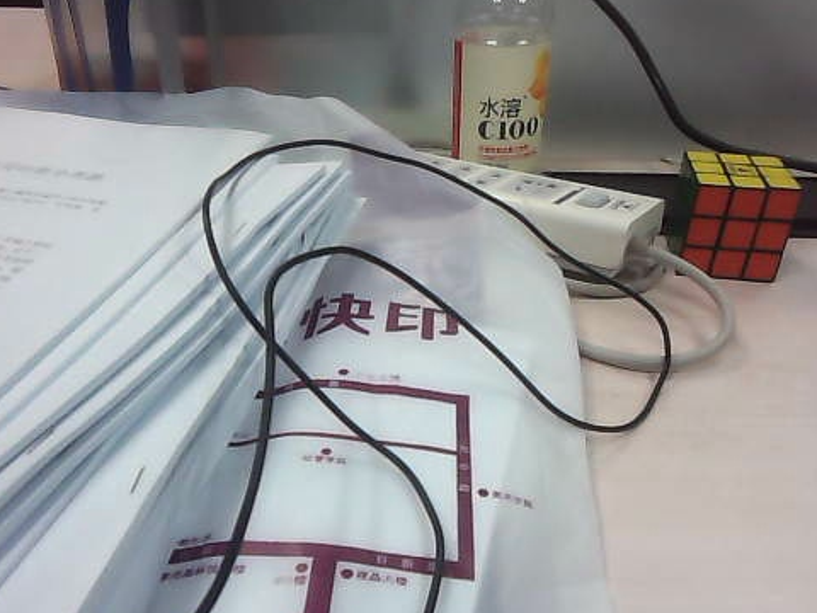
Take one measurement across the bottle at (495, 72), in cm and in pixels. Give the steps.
True size: about 6.3 cm
Opposite edges: (453, 70), (548, 75)
Apparent size = sqrt((548 - 453)^2 + (75 - 70)^2) = 95 px
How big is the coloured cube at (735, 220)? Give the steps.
True size: about 7.5 cm
Opposite edges: (727, 276), (745, 155)
Apparent size = sqrt((745 - 727)^2 + (276 - 155)^2) = 122 px
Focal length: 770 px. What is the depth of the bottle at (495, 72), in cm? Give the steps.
Distance from the camera = focal length * true size / apparent size = 770 * 6.3 / 95 = 51.1 cm
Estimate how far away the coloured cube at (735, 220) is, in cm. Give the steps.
Distance from the camera = focal length * true size / apparent size = 770 * 7.5 / 122 = 47.3 cm
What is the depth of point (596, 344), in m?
0.409
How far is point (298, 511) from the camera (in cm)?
26.2
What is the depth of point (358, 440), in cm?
29.4
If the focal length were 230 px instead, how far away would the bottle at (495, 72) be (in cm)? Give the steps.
Distance from the camera = focal length * true size / apparent size = 230 * 6.3 / 95 = 15.3 cm
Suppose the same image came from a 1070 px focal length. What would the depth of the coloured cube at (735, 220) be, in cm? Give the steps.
Distance from the camera = focal length * true size / apparent size = 1070 * 7.5 / 122 = 65.8 cm
